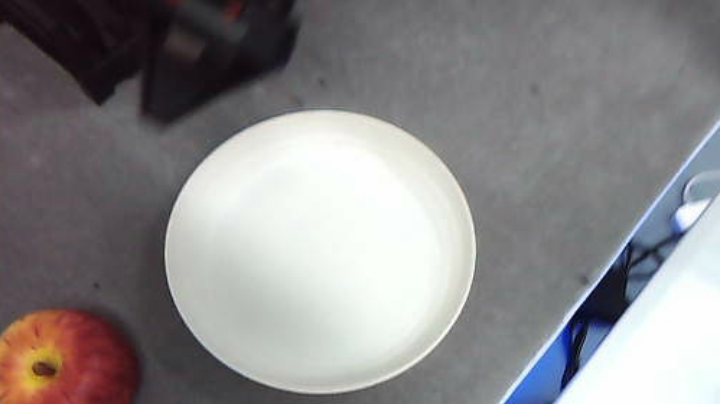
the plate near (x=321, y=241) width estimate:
20 cm
